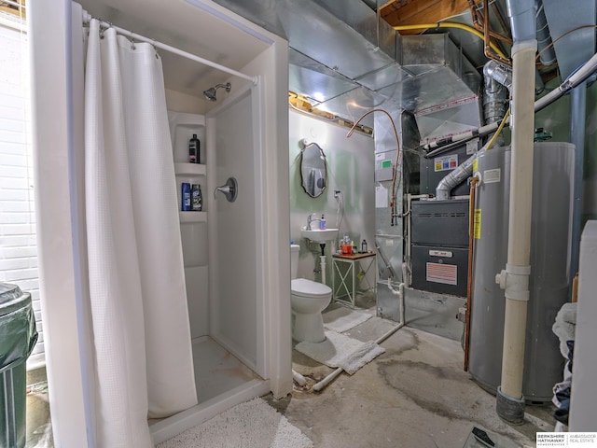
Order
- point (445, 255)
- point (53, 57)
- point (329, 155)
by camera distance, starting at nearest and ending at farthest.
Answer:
point (53, 57) → point (445, 255) → point (329, 155)

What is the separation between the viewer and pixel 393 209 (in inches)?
110

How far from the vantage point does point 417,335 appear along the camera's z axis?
2.46m

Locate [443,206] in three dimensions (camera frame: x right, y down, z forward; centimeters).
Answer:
(129, -15, 235)

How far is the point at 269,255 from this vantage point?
1.64 metres

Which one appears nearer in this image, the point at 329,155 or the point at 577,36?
the point at 577,36

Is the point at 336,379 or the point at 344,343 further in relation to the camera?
the point at 344,343

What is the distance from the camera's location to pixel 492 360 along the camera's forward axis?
1.63 metres

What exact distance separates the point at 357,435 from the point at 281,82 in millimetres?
1974

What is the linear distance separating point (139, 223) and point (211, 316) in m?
1.33

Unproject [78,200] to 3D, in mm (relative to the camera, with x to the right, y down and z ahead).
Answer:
(-884, -96, 1063)

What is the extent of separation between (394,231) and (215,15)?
7.70 ft

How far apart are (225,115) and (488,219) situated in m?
1.98

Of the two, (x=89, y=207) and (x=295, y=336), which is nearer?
(x=89, y=207)

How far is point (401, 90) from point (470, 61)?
751 millimetres

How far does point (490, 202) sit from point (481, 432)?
4.13ft

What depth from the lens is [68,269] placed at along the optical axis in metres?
1.00

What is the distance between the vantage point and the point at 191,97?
223 cm

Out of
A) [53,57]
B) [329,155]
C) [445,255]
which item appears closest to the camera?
[53,57]

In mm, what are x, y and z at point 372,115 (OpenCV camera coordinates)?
(902, -1322, 3215)

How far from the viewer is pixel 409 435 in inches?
52.8

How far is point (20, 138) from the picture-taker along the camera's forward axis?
64.4 inches

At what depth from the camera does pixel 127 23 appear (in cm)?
139
